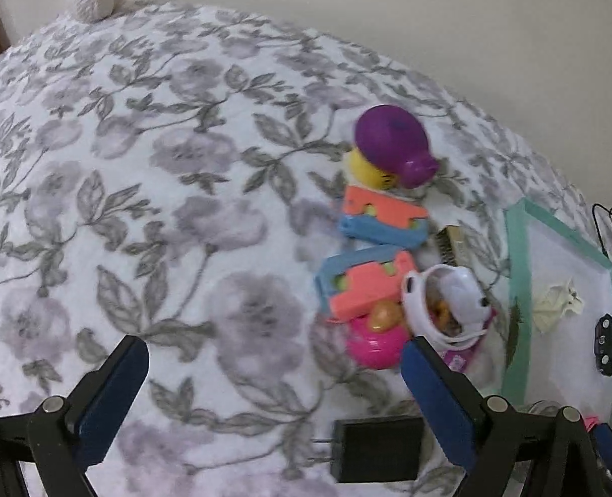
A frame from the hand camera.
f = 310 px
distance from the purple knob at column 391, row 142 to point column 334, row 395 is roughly 17.7 centimetres
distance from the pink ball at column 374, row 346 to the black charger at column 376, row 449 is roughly 6.2 centimetres
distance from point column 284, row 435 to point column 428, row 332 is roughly 10.6 centimetres
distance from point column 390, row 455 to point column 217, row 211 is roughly 20.2 centimetres
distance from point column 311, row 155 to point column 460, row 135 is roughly 19.9 centimetres
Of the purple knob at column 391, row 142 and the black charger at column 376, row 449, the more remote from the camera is the purple knob.
